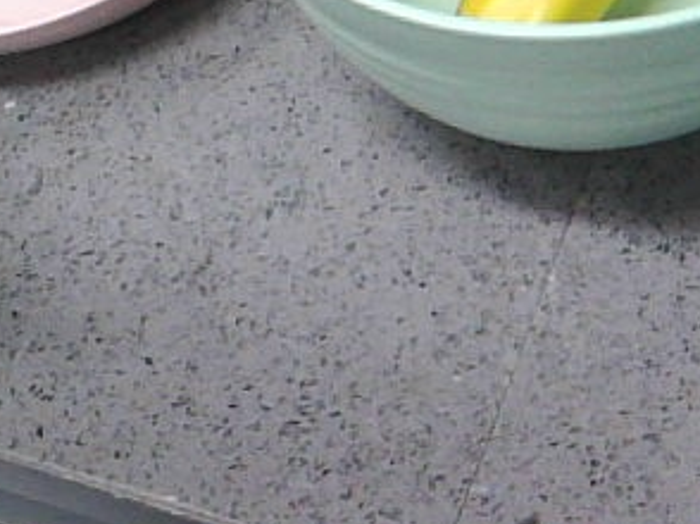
- Of the spot at pixel (x=232, y=17) and the spot at pixel (x=384, y=287), which is a longer way from the camera?
- The spot at pixel (x=232, y=17) is the more distant one.
- How far is the spot at pixel (x=15, y=41) from me, looking through this camera?
- It's roughly 39.0 cm from the lens.
- Distance from camera to the spot at pixel (x=136, y=177): does it exceed 20 cm? True or false?
- true
- I'd like the distance from the camera to the spot at pixel (x=689, y=177).
- Looks like 33.9 cm.
- the depth at the spot at pixel (x=589, y=468)?
- Roughly 29.8 cm.
- Tell me how far into the scene the spot at pixel (x=584, y=370) sits, measured from the camera.
- About 31.3 cm from the camera.
